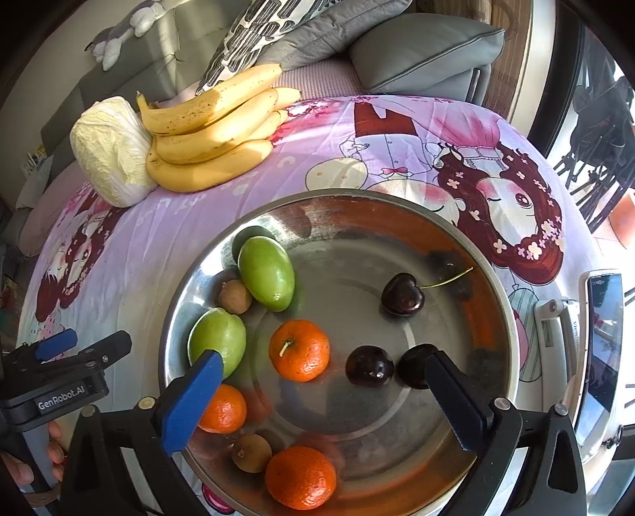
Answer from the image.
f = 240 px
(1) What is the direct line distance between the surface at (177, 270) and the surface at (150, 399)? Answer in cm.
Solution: 16.8 centimeters.
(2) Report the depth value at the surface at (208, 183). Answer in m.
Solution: 0.247 meters.
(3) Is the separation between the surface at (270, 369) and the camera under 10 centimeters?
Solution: Nope.
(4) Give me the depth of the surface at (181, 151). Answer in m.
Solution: 0.215 meters.
